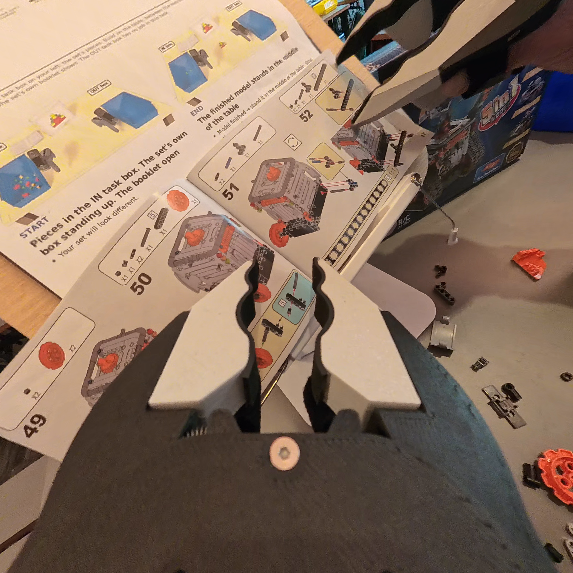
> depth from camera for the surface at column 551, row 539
186 mm
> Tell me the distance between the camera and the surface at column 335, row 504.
42 mm
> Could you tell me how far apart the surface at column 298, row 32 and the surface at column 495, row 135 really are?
323 mm
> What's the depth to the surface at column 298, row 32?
209 mm
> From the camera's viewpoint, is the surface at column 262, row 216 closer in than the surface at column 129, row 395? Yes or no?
No
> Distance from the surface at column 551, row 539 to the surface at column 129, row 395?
321 mm
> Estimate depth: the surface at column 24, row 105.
148 mm
